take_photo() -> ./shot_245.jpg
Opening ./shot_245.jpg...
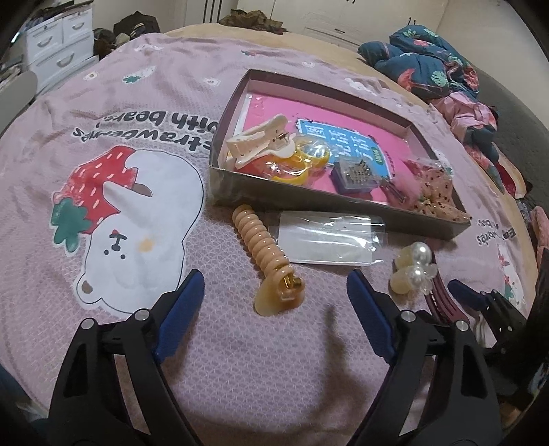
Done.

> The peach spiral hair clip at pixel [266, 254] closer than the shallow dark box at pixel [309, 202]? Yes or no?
Yes
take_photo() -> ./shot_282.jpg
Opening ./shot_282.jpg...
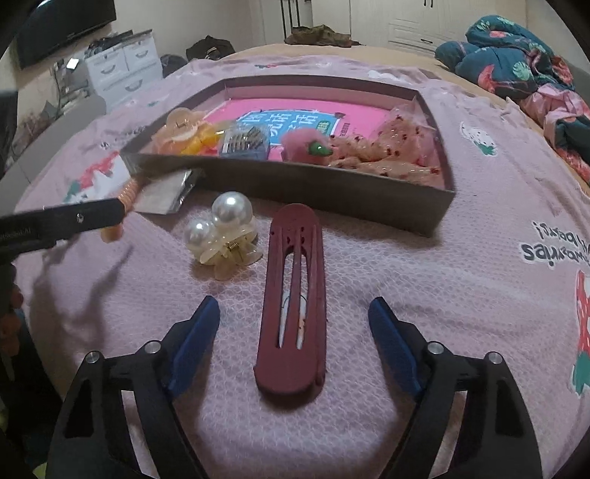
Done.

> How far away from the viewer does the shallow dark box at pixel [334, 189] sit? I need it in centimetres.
14.0
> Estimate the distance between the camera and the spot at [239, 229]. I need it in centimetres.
12.0
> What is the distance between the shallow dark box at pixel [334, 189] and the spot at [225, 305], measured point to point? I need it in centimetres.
9.3
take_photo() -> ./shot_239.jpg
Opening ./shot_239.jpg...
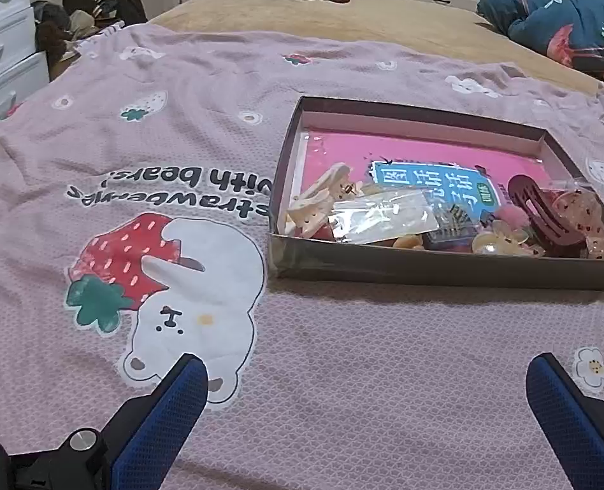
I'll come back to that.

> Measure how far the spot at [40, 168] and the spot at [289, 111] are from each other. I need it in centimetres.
30.3
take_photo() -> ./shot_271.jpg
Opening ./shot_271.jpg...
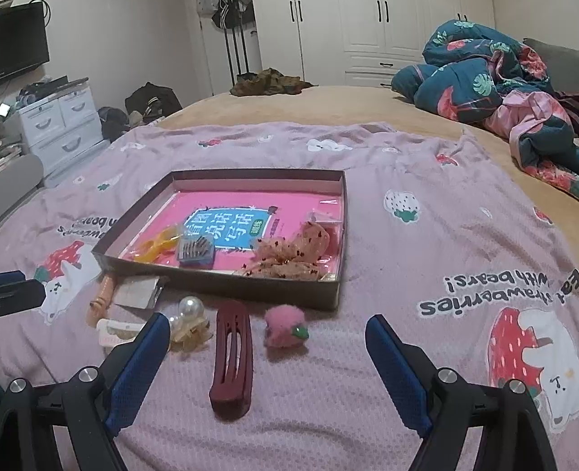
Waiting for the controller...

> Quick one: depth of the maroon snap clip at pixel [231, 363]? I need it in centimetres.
21.0
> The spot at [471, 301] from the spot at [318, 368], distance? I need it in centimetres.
17.3
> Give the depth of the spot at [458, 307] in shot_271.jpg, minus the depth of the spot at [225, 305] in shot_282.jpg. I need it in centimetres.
11.5
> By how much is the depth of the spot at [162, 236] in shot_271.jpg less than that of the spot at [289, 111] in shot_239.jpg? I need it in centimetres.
11.8
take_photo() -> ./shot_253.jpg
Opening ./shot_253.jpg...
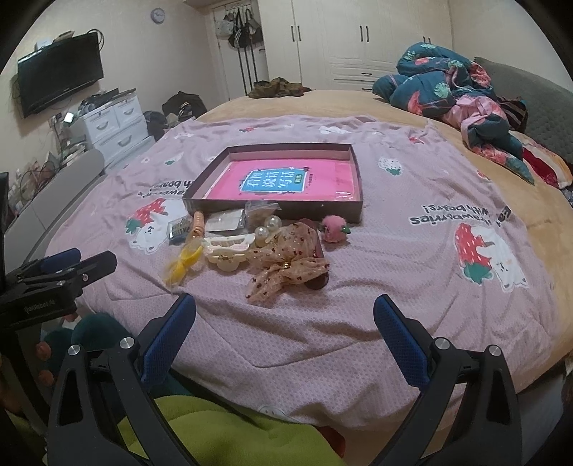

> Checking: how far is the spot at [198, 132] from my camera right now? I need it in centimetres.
74.4
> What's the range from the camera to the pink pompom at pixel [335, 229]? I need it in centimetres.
28.1
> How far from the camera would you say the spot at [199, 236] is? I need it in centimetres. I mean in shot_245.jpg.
14.1
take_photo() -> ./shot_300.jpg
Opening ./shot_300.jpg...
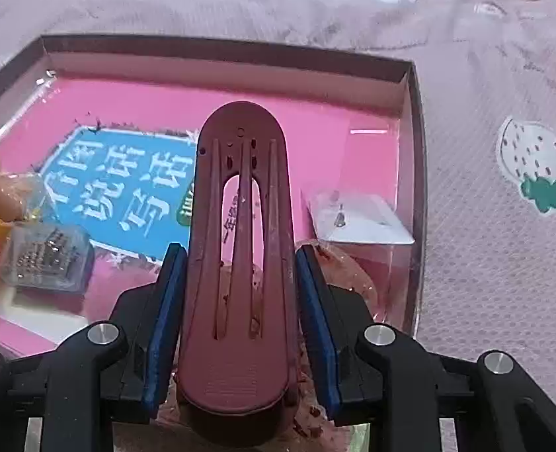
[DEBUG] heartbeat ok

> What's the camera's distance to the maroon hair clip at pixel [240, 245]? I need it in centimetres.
11.5
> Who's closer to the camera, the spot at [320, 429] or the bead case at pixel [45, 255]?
spot at [320, 429]
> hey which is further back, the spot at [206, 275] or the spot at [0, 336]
spot at [0, 336]
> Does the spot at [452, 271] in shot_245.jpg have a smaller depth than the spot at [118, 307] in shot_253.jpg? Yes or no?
Yes
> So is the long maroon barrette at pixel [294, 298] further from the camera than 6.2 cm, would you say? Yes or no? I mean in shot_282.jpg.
Yes
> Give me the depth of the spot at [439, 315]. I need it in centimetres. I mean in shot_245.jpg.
14.2
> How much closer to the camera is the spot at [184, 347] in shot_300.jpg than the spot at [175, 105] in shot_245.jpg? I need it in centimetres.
12.5
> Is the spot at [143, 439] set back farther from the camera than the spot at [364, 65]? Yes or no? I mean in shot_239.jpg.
No
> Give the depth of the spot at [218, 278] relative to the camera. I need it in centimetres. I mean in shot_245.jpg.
12.7
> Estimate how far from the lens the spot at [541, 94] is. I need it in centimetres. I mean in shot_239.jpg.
58.8
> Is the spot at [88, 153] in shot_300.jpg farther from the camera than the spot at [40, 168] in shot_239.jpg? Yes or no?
No
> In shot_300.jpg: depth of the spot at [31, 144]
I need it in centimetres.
25.1
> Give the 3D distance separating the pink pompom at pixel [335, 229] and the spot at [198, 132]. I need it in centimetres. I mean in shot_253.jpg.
72.9
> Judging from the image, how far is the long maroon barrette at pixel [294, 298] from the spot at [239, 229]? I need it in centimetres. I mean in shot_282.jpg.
4.6
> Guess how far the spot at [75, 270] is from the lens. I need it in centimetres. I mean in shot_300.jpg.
17.9
